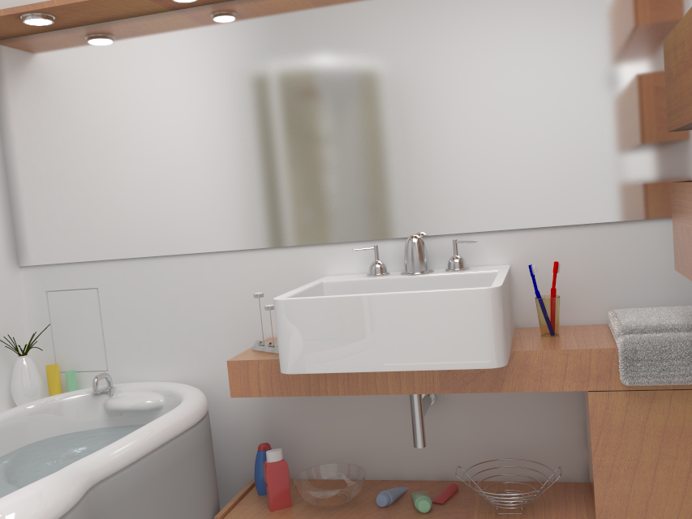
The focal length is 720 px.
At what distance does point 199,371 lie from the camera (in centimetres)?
276

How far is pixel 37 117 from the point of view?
9.28 feet

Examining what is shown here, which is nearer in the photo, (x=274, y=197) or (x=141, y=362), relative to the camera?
(x=274, y=197)

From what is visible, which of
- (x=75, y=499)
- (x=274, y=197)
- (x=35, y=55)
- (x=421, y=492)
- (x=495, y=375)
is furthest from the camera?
(x=35, y=55)

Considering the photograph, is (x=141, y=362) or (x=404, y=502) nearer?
(x=404, y=502)

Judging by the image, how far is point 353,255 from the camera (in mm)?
2553

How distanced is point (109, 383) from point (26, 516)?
1.29 metres

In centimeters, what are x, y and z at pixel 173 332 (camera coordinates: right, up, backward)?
(-66, -28, -278)

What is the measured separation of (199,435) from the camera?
237cm

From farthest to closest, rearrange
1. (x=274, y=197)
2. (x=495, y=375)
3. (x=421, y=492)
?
(x=274, y=197) > (x=421, y=492) > (x=495, y=375)

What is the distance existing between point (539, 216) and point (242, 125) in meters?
1.10

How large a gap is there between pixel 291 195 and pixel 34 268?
113cm

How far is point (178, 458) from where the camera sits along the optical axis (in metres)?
2.24

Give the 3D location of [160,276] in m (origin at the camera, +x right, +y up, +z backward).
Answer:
(-0.71, -0.06, -2.77)

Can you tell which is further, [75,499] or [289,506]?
[289,506]

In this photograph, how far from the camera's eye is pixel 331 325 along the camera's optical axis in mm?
2020

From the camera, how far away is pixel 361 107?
2.48 metres

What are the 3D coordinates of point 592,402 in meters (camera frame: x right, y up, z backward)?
(0.70, -0.41, -2.03)

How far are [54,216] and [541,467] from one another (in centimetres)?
206

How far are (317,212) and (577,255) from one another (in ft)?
2.95

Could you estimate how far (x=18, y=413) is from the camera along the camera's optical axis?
2539mm

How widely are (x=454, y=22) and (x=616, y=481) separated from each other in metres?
1.51

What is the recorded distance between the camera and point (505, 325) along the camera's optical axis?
1.96 m
